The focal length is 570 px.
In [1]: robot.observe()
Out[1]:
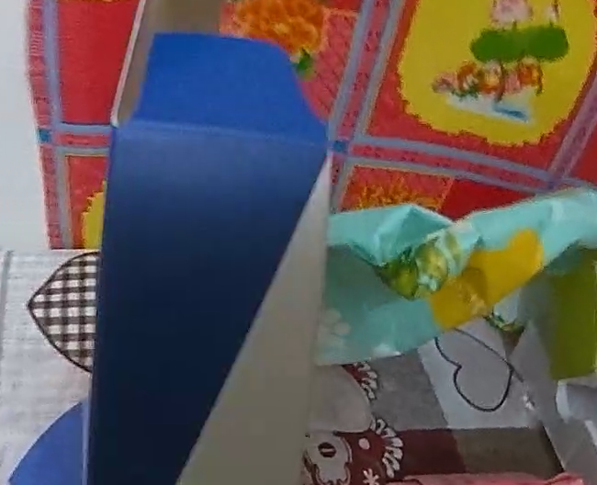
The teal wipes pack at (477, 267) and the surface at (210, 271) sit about 13 centimeters from each other.
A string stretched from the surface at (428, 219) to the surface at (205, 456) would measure 12 centimeters.
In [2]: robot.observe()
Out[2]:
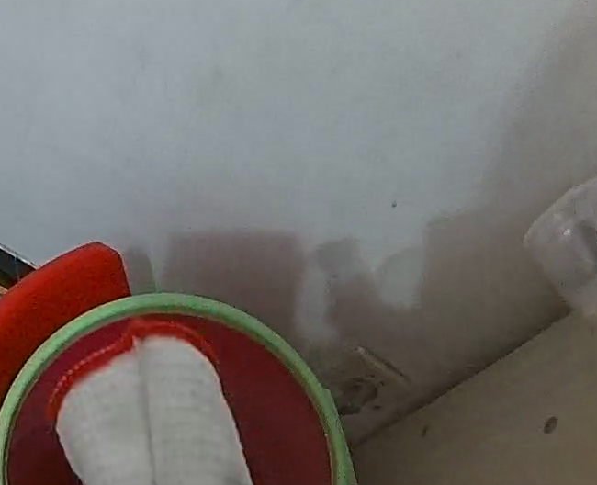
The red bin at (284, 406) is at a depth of 43 centimeters.
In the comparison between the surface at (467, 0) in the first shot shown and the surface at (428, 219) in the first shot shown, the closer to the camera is the surface at (428, 219) in the first shot shown.
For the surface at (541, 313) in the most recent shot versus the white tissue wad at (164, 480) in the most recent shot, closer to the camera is the white tissue wad at (164, 480) in the most recent shot.
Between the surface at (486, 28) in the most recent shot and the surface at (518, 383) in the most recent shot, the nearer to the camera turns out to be the surface at (486, 28) in the most recent shot.
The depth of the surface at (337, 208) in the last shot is 48 centimeters.
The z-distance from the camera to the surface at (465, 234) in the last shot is 44 centimeters.
